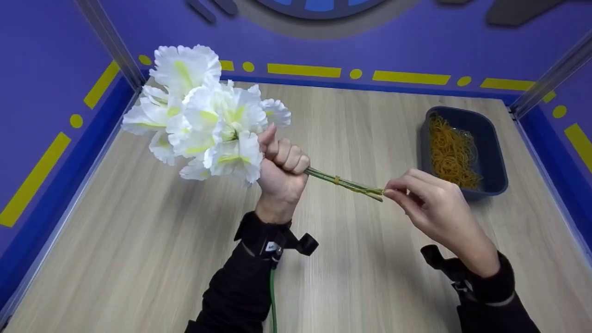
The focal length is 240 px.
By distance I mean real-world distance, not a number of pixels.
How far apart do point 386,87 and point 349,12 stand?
0.261 meters

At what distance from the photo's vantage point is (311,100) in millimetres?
741

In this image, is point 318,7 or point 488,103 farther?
point 488,103

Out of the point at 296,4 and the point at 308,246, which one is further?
the point at 296,4

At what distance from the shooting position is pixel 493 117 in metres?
0.710

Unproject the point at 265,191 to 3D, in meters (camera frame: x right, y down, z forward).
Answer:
(-0.039, 0.041, 0.349)

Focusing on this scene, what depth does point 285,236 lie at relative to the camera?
36.2 cm

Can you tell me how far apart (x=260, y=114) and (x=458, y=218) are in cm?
29.2

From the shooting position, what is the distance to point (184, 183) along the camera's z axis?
23.20 inches

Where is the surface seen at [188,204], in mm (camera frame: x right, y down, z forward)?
(-239, 96, 560)

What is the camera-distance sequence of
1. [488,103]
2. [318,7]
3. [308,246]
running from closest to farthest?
[308,246]
[318,7]
[488,103]

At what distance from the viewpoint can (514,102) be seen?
2.469 feet

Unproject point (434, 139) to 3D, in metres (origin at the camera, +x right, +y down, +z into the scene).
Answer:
(0.370, -0.059, 0.638)

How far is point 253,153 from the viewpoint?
1.020 feet

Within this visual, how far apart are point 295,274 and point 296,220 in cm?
11.1

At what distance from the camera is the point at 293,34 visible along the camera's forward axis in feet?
2.108

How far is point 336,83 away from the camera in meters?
0.750

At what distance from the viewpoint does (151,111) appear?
0.342m

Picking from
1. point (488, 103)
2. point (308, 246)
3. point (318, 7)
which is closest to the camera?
point (308, 246)

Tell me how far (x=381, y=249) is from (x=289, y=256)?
19.2 centimetres

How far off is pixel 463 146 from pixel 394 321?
466mm

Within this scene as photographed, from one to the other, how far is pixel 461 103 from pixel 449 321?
1.971ft
